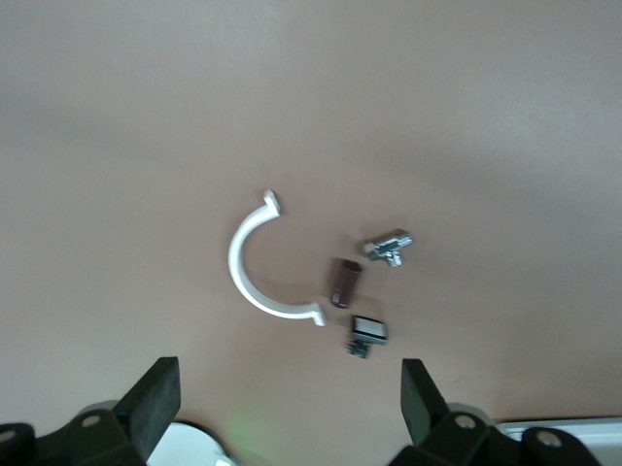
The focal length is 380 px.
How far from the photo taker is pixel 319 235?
50.1 centimetres

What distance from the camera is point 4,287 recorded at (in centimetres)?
55.4

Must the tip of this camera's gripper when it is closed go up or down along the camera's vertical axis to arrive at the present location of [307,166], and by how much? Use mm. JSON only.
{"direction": "up", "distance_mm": 150}

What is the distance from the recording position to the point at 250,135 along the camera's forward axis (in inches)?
17.87

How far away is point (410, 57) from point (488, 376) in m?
0.478

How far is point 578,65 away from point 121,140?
0.535 metres

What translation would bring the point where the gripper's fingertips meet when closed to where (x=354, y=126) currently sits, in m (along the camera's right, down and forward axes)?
(0.058, -0.193, 0.281)

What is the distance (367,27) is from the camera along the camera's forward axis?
15.94 inches

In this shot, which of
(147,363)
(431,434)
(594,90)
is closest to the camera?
(431,434)

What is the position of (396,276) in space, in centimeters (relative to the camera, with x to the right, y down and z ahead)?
(11.3, 5.4, 52.0)

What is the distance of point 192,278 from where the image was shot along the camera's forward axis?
534 millimetres

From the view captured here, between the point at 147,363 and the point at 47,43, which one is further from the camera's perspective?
the point at 147,363

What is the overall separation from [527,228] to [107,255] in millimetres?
570

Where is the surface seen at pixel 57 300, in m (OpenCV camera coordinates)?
(-0.383, 0.095, 0.559)

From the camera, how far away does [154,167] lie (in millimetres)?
474

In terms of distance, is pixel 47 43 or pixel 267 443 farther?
pixel 267 443

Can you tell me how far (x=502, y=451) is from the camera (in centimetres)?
10.0

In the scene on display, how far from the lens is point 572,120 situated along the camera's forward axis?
0.433m

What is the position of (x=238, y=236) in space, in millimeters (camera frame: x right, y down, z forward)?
(-98, -1, 488)

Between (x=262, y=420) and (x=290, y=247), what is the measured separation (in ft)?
1.084

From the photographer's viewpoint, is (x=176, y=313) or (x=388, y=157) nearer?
(x=388, y=157)

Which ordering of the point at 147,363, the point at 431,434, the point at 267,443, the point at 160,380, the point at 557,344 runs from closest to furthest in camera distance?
the point at 431,434 → the point at 160,380 → the point at 557,344 → the point at 147,363 → the point at 267,443

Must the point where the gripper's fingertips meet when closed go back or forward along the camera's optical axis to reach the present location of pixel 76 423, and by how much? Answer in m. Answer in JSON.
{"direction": "back", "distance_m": 0.063}

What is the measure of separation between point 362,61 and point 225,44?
0.501 feet

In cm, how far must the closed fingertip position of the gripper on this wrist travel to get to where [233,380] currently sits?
48.7

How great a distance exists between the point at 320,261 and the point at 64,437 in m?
0.422

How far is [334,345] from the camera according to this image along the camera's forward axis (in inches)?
22.43
